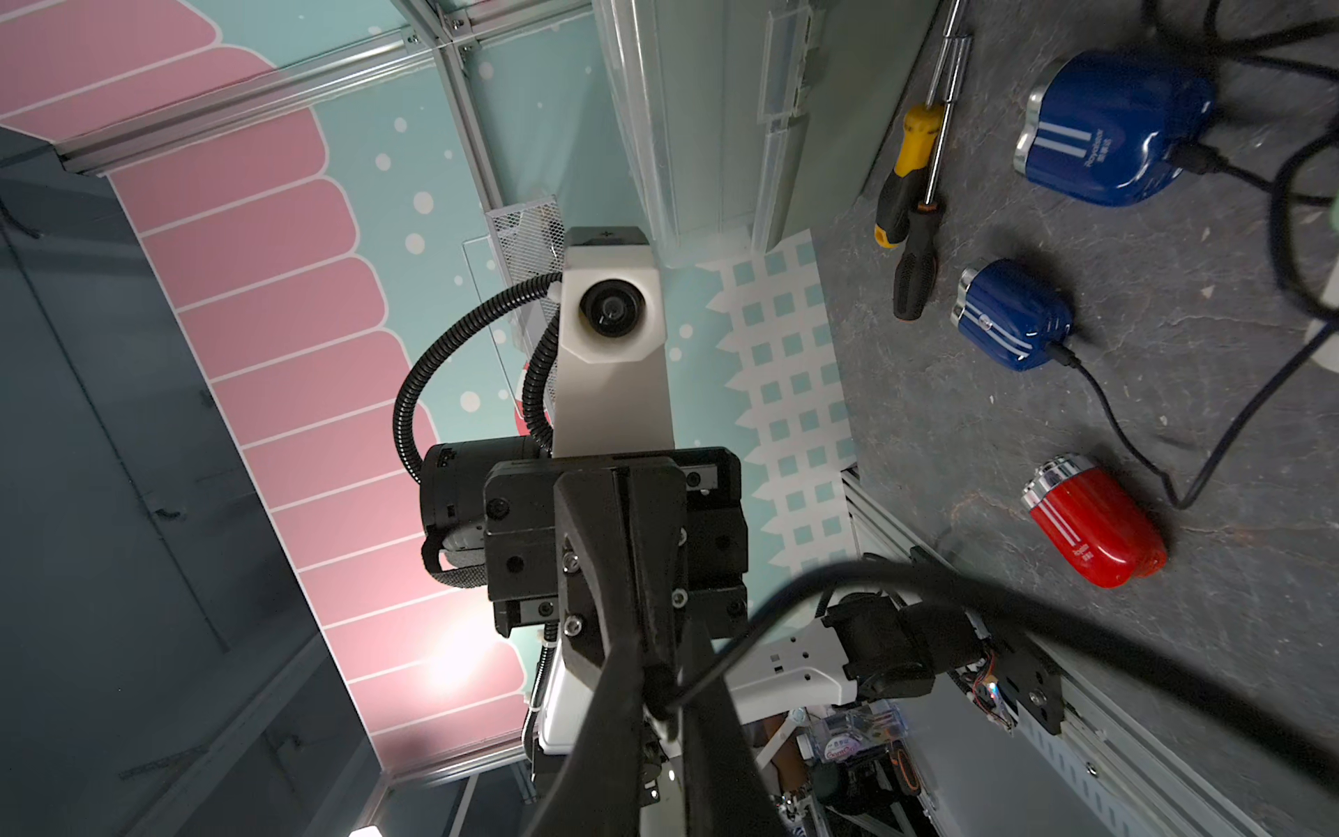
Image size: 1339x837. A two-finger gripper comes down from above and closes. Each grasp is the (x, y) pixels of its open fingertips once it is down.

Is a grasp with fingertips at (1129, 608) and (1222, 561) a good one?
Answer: No

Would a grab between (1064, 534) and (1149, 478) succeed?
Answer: Yes

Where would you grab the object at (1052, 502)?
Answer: [[1069, 442], [1155, 589]]

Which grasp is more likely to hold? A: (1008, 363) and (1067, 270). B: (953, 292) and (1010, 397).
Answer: A

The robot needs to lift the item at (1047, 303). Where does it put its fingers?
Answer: [[1015, 236], [1034, 378]]

